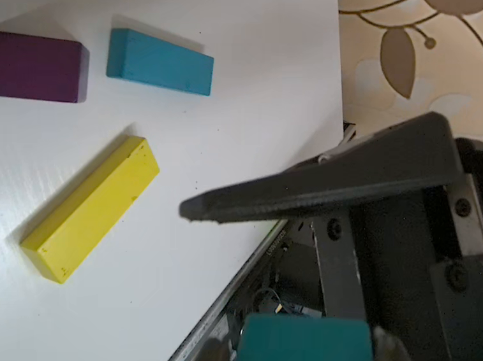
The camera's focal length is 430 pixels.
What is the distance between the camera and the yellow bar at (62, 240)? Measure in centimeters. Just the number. 23
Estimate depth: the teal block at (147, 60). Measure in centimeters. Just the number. 28
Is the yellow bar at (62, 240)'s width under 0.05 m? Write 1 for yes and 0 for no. 1
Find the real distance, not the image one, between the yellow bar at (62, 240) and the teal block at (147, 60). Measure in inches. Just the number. 4
